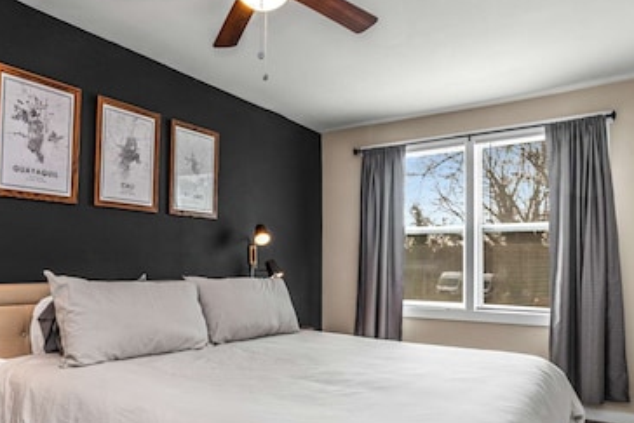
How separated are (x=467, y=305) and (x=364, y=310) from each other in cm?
91

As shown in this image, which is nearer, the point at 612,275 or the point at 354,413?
the point at 354,413

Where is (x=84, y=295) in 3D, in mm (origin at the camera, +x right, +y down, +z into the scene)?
(-1105, 396, 2212)

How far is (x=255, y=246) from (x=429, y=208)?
1.70 metres

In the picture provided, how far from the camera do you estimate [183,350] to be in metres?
2.49

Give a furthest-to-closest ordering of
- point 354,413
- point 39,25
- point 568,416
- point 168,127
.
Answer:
point 168,127
point 39,25
point 568,416
point 354,413

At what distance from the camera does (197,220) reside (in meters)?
3.71

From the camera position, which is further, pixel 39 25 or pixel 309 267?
pixel 309 267

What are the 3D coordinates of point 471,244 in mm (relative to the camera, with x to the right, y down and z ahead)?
(1334, 313, 4546)

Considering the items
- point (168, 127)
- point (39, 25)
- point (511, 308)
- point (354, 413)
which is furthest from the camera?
point (511, 308)

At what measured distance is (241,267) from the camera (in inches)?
161

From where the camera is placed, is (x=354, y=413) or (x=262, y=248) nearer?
(x=354, y=413)

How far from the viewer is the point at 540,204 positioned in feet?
14.2

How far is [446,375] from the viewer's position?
84.1 inches

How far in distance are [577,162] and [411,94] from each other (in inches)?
53.4

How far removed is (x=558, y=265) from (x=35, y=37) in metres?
3.91

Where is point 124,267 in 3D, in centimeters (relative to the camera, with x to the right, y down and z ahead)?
(-127, 37, 311)

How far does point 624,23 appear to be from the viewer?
10.5 ft

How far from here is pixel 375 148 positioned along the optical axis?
16.3 feet

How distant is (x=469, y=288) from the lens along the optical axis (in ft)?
14.7

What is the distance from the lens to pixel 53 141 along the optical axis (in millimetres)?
2730

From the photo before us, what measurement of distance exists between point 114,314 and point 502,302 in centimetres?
334

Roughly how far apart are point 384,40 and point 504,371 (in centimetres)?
209
